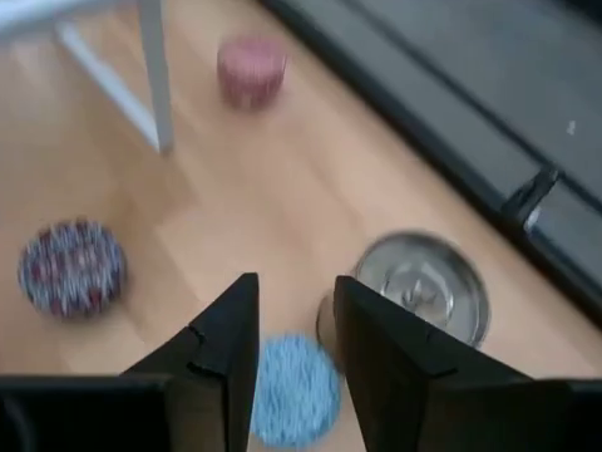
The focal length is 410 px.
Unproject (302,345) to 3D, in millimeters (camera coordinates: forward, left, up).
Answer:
(248, -1, -73)

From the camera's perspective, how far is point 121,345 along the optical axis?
0.259 m

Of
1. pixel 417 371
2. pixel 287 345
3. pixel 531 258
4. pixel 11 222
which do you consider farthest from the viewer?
pixel 531 258

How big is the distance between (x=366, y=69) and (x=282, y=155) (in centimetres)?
14.5

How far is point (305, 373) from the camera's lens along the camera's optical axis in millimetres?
240

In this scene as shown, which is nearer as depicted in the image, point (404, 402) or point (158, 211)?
point (404, 402)

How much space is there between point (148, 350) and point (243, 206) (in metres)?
0.132

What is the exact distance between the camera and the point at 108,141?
331 mm

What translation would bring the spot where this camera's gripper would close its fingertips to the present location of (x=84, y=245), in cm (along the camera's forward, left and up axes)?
(13.5, 13.7, 0.6)

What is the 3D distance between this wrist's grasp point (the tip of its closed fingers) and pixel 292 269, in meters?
0.203

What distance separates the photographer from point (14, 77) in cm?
34.1

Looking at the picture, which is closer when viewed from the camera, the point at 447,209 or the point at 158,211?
the point at 158,211

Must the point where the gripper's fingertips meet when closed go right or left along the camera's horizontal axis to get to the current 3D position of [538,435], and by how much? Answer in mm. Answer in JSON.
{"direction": "right", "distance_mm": 22}

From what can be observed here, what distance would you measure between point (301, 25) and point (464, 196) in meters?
0.243

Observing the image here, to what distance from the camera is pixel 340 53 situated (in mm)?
425

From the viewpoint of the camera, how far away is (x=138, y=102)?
357mm

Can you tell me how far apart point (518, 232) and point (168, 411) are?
381mm

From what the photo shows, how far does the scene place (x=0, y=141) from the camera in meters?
0.309

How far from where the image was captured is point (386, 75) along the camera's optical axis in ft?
1.428

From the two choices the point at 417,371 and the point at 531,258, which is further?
the point at 531,258

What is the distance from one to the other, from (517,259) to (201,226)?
26.7cm

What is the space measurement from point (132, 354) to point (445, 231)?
267mm

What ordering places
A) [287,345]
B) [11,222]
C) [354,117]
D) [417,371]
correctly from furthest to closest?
1. [354,117]
2. [11,222]
3. [287,345]
4. [417,371]

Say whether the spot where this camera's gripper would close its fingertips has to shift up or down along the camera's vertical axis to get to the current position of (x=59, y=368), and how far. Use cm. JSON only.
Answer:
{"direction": "down", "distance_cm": 7.3}

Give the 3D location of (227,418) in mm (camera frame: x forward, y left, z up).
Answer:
(62, 11, -30)

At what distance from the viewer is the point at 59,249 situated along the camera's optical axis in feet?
0.788

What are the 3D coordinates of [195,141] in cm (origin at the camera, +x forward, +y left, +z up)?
(35.0, 9.4, 7.4)
